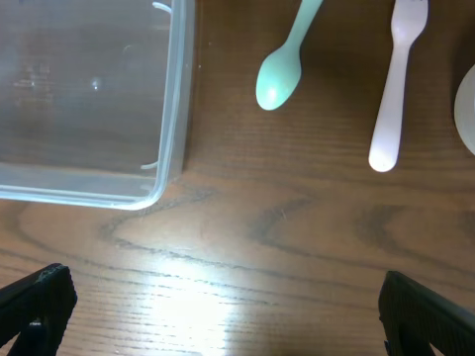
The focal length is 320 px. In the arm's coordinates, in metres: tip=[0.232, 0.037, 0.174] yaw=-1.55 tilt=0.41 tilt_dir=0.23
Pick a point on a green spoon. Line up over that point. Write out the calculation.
Green spoon: at (280, 69)
Going straight down, the gripper lands at: (242, 211)
Offset right in the image: about 0.030 m
Offset up in the image: about 0.117 m
Image right, in the arm's axes = (cos(yaw), sin(yaw)) = (cos(-1.55), sin(-1.55)) = (0.021, -1.000)
Image up, in the arm's axes = (-sin(yaw), cos(yaw)) = (1.000, 0.021)
Move = offset right * image right + offset up * image up = 0.030 * (0.021, -1.000) + 0.117 * (1.000, 0.021) = (0.118, -0.028) m
New position = tip + move = (0.232, 0.037) + (0.118, -0.028) = (0.350, 0.009) m
Distance to move = sqrt(0.118^2 + (-0.028)^2) = 0.121 m
Lined up to begin with (within 0.02 m)? 0.121 >= 0.02, so no
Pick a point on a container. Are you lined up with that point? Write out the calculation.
Container: at (49, 93)
Going straight down, the gripper lands at: (242, 211)
Offset right in the image: about -0.177 m
Offset up in the image: about 0.106 m
Image right, in the arm's axes = (cos(yaw), sin(yaw)) = (cos(-1.55), sin(-1.55)) = (0.021, -1.000)
Image up, in the arm's axes = (-sin(yaw), cos(yaw)) = (1.000, 0.021)
Move = offset right * image right + offset up * image up = -0.177 * (0.021, -1.000) + 0.106 * (1.000, 0.021) = (0.102, 0.179) m
New position = tip + move = (0.232, 0.037) + (0.102, 0.179) = (0.334, 0.216) m
Distance to move = sqrt(0.102^2 + 0.179^2) = 0.206 m
Lined up (within 0.02 m)? 0.206 >= 0.02, so no
